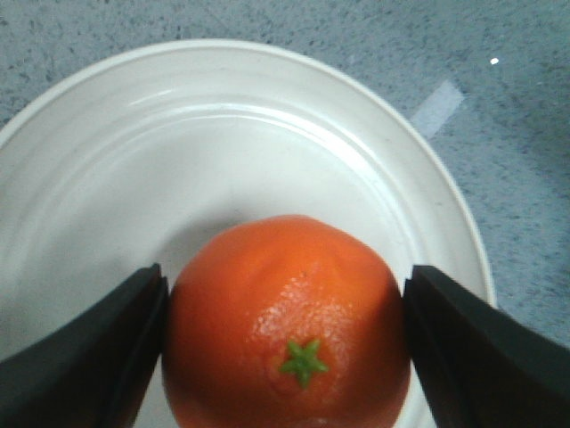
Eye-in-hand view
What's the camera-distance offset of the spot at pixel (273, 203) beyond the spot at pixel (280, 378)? 9.8 cm
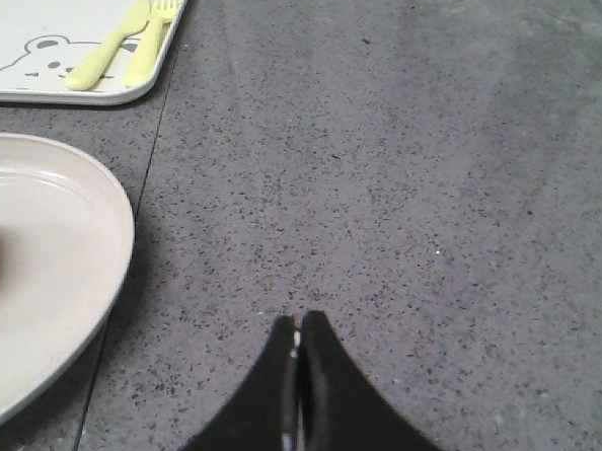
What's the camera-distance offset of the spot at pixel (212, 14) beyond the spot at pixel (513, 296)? 22.6 cm
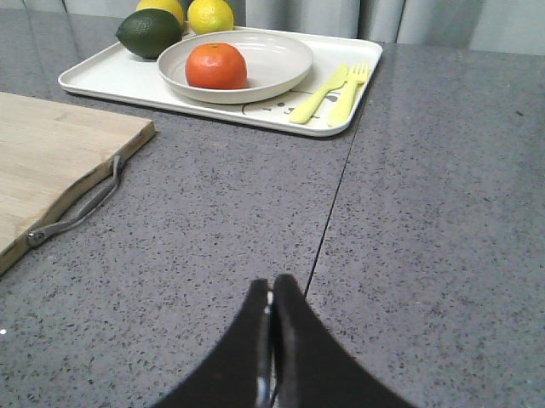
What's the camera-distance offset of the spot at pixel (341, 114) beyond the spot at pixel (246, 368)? 39.3 cm
